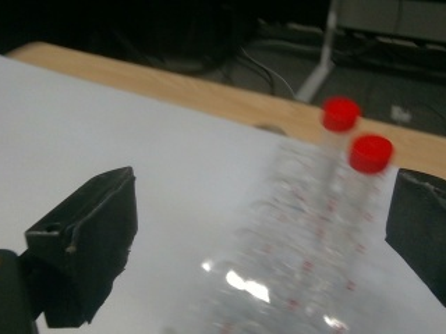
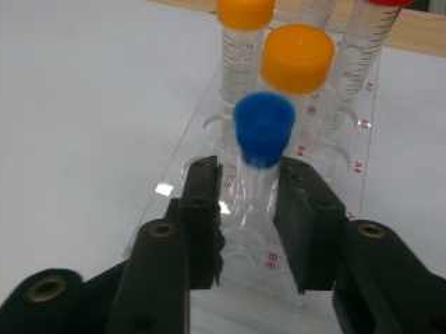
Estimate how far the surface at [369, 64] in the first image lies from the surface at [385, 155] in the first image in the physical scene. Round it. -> Around 176cm.
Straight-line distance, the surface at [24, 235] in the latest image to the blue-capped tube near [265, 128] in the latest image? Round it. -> Around 18cm.
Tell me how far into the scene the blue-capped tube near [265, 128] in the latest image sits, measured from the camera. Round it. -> Around 7cm.
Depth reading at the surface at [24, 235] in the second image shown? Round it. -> Around 18cm.
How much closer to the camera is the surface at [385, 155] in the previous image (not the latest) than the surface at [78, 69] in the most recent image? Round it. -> 11cm.
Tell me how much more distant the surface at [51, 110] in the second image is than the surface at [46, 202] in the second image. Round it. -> Around 4cm.
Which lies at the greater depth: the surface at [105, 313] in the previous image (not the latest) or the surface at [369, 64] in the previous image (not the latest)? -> The surface at [369, 64] in the previous image (not the latest).
